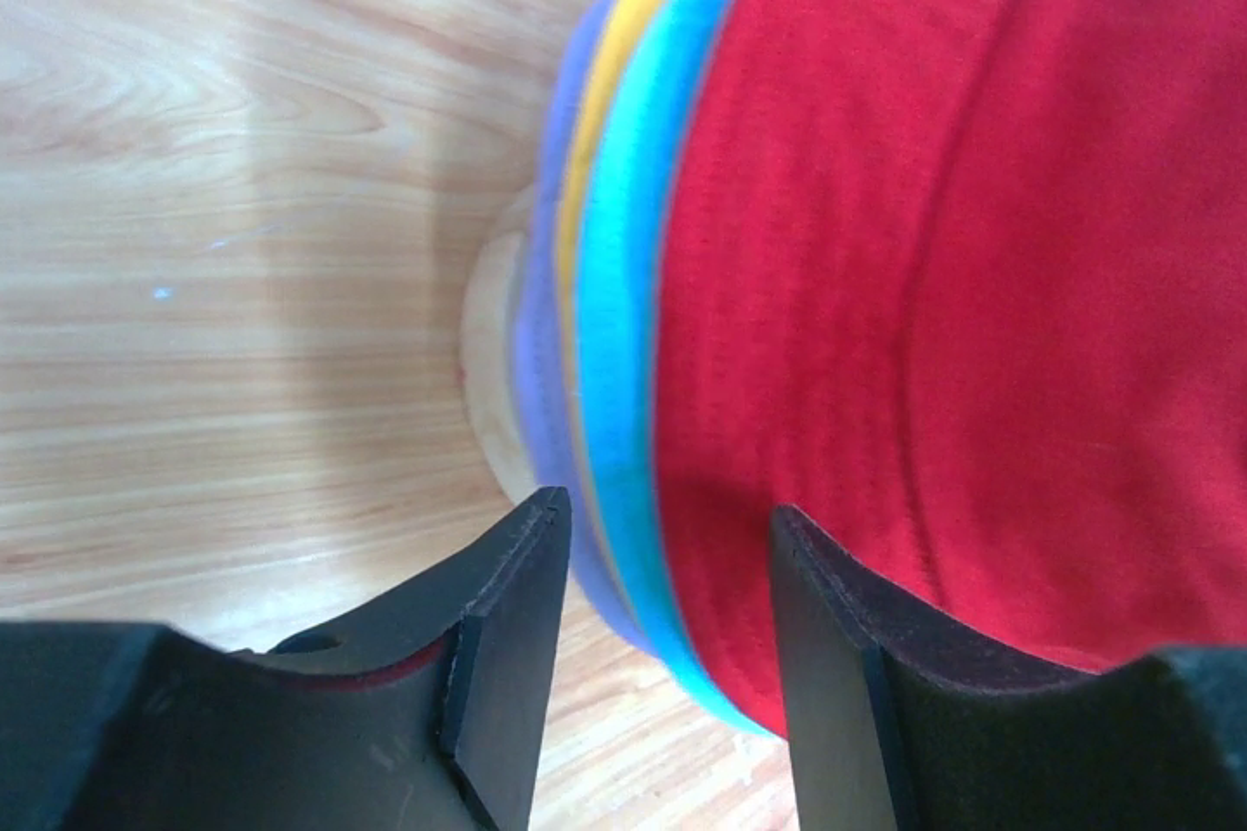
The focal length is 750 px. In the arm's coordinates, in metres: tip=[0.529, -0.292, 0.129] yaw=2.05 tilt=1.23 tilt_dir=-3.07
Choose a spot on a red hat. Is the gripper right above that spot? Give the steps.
Red hat: at (1048, 312)
Going straight down, the gripper lands at: (629, 516)
Error right in the image ≈ 0.026 m
Error up in the image ≈ 0.036 m
Image right, in the arm's axes = (cos(yaw), sin(yaw)) = (cos(2.05), sin(2.05)) = (-0.461, 0.887)
Image up, in the arm's axes = (-sin(yaw), cos(yaw)) = (-0.887, -0.461)
Move = error right × image right + error up × image up = 0.026 × (-0.461, 0.887) + 0.036 × (-0.887, -0.461) = (-0.044, 0.006) m
New position = tip + move = (0.529, -0.292) + (-0.044, 0.006) = (0.485, -0.286) m
Length of the move = √((-0.044)² + 0.006²) = 0.044 m
Lined up (within 0.02 m)? 0.044 ≥ 0.02, so no
